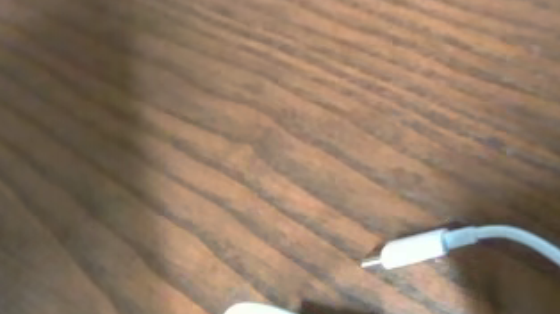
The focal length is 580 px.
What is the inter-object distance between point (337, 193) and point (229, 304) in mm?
48

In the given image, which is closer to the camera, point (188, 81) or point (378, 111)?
point (378, 111)

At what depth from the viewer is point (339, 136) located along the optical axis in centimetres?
17.3

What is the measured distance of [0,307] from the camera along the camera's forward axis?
22.5cm

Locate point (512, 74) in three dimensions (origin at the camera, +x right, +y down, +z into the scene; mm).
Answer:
(63, -23, 151)

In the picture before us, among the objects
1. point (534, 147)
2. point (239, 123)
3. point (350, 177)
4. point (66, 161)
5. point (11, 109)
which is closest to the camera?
point (534, 147)

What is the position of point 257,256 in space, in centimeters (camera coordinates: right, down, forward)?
(-0.6, 3.0, 17.7)

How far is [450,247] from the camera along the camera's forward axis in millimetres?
148

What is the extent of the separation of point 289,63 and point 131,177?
0.068 metres

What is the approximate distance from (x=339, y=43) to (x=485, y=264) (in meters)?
0.081

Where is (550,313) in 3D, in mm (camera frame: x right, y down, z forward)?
(66, 39, 132)

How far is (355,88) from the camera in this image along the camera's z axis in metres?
0.174

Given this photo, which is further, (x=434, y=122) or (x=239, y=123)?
(x=239, y=123)

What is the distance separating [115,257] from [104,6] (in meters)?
0.096

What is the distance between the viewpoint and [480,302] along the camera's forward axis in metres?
0.141

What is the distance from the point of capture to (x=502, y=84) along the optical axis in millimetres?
152

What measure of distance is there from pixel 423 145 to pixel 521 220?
0.035m

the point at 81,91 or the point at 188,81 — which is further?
the point at 81,91

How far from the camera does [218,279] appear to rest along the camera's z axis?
0.598 ft

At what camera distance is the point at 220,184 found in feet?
0.624

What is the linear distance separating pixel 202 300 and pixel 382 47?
3.74 inches

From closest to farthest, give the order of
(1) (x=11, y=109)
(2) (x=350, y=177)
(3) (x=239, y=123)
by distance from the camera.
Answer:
(2) (x=350, y=177) < (3) (x=239, y=123) < (1) (x=11, y=109)

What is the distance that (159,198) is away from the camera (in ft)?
0.660
